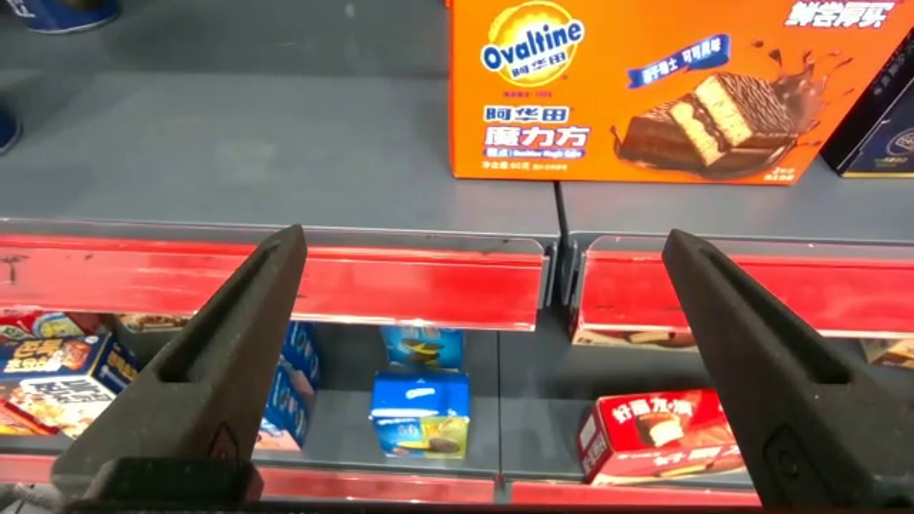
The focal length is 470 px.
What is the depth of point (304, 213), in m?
0.24
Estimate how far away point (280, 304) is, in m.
0.10
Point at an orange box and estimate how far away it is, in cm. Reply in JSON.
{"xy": [650, 86], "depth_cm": 20.8}
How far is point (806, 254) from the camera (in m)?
0.22
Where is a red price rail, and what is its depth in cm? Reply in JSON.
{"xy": [414, 279], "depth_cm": 23.3}
